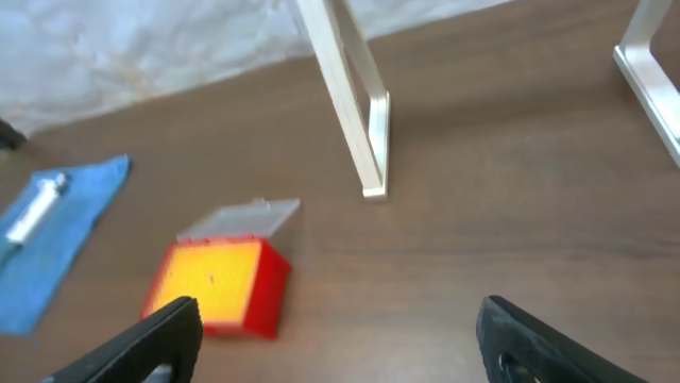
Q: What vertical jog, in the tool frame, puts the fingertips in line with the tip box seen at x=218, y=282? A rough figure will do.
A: down 6 inches
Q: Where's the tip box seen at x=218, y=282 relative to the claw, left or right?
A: left
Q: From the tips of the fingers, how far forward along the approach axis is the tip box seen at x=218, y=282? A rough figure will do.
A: 7 inches
